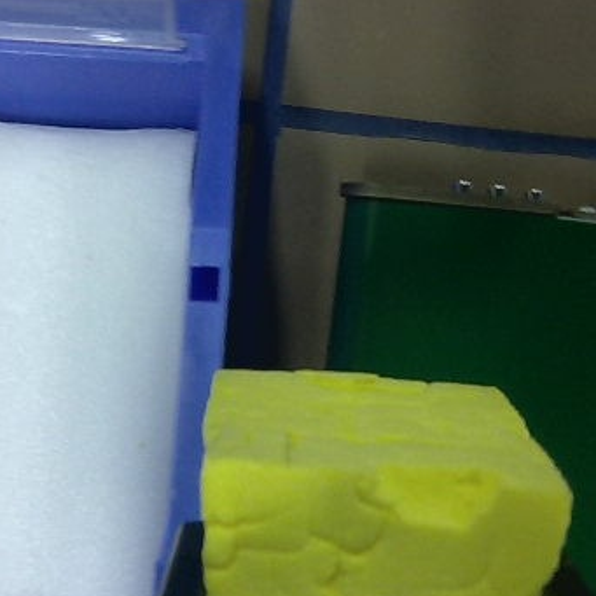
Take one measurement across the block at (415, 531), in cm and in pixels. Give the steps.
Physical size ≈ 5.7 cm
Opposite edges: (207, 531), (565, 531)
Size in pixels = 565 - 207 = 358 px
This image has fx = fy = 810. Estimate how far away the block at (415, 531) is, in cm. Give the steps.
Distance from the camera = focal length × physical size / size in pixels = 810 × 5.7 / 358 = 12.9 cm
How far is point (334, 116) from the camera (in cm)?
36.6
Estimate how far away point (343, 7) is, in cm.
36.2
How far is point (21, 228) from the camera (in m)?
0.329
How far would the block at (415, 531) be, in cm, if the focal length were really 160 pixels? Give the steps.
Distance from the camera = focal length × physical size / size in pixels = 160 × 5.7 / 358 = 2.5 cm
